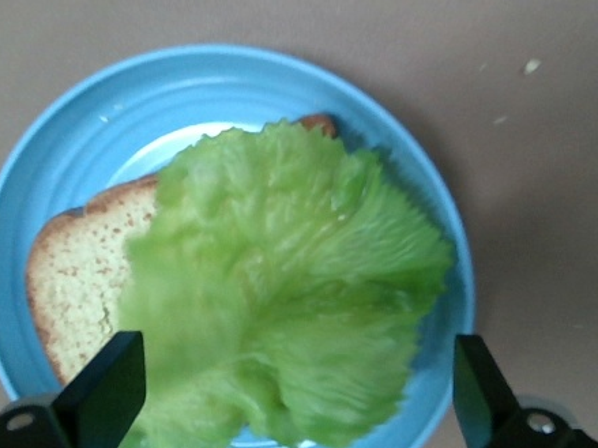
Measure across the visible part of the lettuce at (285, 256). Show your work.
Actual size ≈ 11.5 cm
Edge pixels: (284, 120), (287, 447)
Size in pixels = sqrt((287 - 284)^2 + (447 - 120)^2) = 327 px
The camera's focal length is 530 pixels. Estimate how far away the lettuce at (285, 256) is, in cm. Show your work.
Distance = focal length * actual size / size in pixels = 530 * 11.5 / 327 = 18.6 cm
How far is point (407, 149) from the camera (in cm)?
20.0
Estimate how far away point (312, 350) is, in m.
0.182
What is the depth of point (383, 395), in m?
0.182
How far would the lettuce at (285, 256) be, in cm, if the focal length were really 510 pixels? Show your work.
Distance = focal length * actual size / size in pixels = 510 * 11.5 / 327 = 17.9 cm
